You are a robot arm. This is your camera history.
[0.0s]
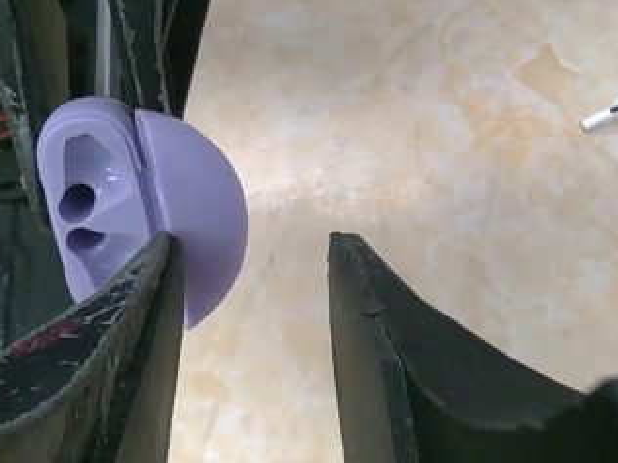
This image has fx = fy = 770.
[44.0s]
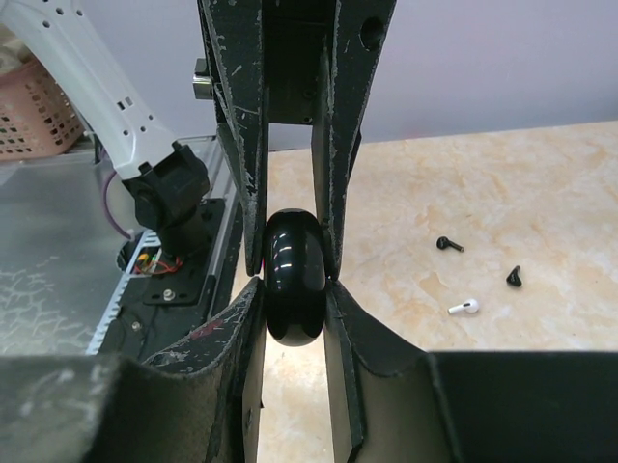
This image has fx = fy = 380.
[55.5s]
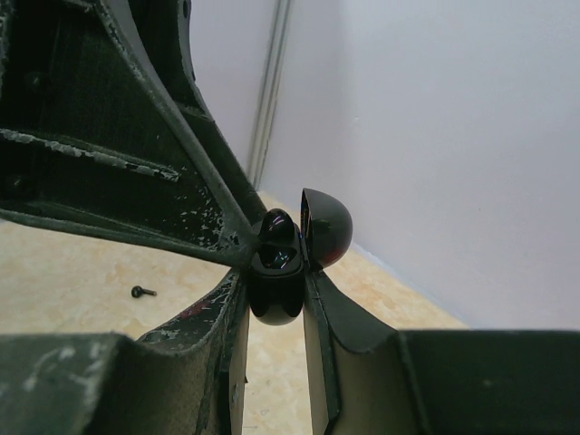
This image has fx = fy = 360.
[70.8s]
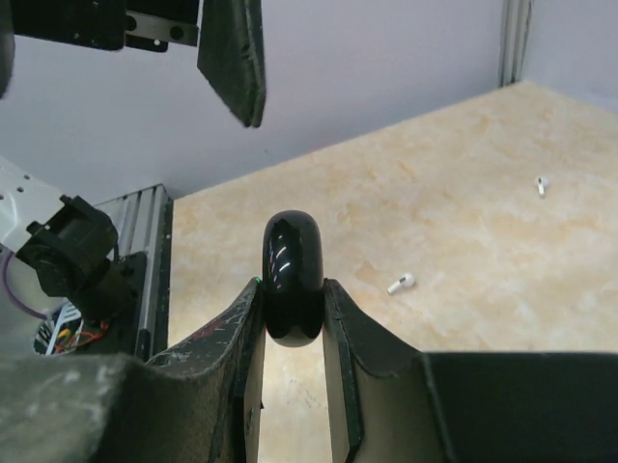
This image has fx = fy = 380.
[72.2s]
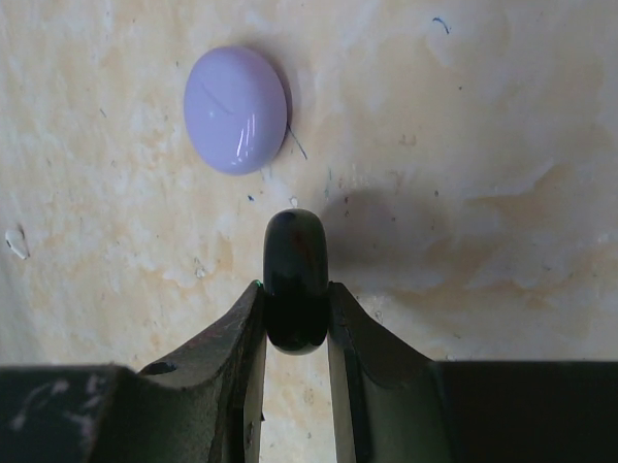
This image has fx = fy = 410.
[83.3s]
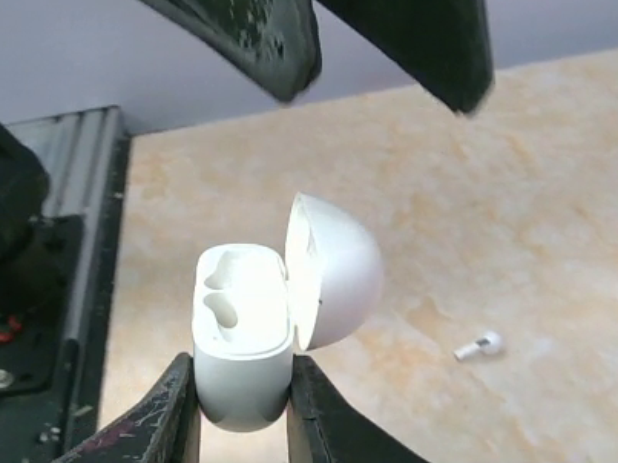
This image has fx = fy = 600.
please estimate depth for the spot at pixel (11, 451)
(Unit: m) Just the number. 0.384
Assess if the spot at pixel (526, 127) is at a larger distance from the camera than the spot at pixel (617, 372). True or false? true
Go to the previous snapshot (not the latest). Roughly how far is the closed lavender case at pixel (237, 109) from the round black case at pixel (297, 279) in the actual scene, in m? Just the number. 0.067
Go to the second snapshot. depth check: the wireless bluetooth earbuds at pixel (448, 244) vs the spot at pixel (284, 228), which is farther wireless bluetooth earbuds at pixel (448, 244)
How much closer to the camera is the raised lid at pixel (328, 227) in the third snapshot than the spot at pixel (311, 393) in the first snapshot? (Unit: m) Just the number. 0.276
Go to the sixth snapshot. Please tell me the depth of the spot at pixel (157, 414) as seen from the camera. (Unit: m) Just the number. 0.099
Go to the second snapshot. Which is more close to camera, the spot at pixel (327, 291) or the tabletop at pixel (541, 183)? spot at pixel (327, 291)
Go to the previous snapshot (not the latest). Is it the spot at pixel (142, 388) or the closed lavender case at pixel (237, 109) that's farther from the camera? closed lavender case at pixel (237, 109)
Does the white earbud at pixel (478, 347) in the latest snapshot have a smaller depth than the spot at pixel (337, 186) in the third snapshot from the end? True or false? true
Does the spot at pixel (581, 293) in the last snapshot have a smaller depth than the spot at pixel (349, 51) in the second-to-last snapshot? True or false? false
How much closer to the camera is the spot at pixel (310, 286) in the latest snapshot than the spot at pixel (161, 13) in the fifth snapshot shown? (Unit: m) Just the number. 0.072
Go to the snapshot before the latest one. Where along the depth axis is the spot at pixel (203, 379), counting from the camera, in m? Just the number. 0.064
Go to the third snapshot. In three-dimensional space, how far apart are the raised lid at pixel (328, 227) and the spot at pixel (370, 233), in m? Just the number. 0.639
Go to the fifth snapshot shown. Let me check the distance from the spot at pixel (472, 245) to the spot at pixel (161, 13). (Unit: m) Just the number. 0.175
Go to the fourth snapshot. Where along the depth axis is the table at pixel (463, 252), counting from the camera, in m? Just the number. 0.430
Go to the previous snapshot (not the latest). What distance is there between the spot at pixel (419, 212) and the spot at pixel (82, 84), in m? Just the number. 0.234
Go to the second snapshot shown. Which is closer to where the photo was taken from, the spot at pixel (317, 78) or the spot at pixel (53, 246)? spot at pixel (317, 78)
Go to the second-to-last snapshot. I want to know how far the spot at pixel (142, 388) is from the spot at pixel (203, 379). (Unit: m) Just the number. 0.026
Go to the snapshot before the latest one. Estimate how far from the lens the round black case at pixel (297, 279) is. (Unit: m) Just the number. 0.124
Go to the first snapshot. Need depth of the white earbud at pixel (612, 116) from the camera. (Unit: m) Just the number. 0.410
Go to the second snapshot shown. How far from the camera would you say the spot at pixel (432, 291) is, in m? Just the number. 0.434
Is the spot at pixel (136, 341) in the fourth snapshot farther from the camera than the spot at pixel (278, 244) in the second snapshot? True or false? true
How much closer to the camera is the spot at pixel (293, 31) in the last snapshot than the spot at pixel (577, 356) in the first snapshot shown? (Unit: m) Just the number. 0.257
